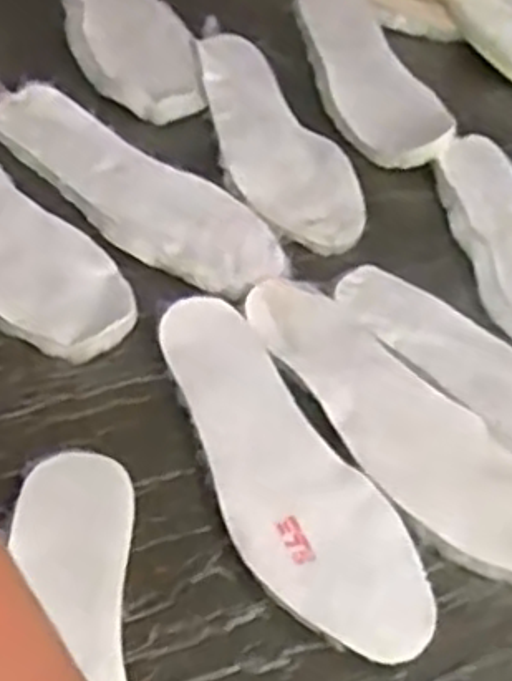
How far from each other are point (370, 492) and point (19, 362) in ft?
0.80

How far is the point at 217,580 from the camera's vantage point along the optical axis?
0.54m

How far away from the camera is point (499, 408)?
621mm

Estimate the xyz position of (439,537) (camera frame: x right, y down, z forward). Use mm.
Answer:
(109, 117, 560)

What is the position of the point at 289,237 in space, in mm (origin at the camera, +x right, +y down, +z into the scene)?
(25, -78, 740)

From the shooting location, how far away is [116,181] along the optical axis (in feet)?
2.43

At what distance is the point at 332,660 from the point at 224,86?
0.51m

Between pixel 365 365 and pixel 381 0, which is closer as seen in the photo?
pixel 365 365

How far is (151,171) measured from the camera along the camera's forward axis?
755mm

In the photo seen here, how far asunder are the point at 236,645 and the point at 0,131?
1.509 ft

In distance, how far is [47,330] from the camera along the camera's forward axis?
25.04 inches

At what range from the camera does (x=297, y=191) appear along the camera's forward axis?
757 millimetres

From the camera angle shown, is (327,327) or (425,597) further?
(327,327)

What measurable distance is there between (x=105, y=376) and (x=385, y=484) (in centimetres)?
19.8

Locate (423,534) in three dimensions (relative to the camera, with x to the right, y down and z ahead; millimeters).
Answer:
(100, 116, 563)

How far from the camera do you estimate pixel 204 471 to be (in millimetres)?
577

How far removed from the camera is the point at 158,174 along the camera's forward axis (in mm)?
753

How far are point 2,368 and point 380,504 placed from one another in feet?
0.85

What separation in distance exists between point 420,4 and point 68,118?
37.3 centimetres

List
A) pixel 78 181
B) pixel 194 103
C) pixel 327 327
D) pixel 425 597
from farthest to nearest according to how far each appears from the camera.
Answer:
pixel 194 103 → pixel 78 181 → pixel 327 327 → pixel 425 597

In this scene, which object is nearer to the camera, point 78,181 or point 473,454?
point 473,454

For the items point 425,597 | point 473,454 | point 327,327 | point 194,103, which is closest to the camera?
point 425,597

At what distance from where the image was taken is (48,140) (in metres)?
0.77
